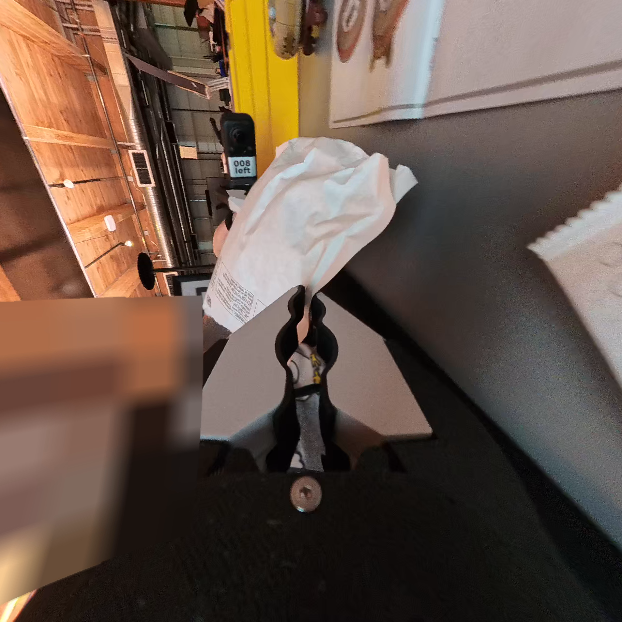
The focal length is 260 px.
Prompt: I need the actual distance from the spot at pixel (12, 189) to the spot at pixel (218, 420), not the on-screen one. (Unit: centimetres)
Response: The segment joining the spot at pixel (12, 189) and the spot at pixel (218, 420) has a length of 333 centimetres.

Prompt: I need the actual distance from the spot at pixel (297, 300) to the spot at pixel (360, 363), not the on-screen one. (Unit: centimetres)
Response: The segment joining the spot at pixel (297, 300) and the spot at pixel (360, 363) has a length of 5 centimetres.

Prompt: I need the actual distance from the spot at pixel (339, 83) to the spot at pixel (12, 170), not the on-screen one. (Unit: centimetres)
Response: The segment joining the spot at pixel (339, 83) and the spot at pixel (12, 170) has a length of 313 centimetres.

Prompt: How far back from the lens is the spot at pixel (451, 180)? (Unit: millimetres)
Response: The camera sees the spot at pixel (451, 180) at a depth of 146 millimetres.

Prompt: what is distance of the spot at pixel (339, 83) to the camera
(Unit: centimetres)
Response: Along the camera's viewing axis, the spot at pixel (339, 83) is 28 centimetres out.

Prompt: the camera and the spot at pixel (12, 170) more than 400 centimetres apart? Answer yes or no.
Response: no

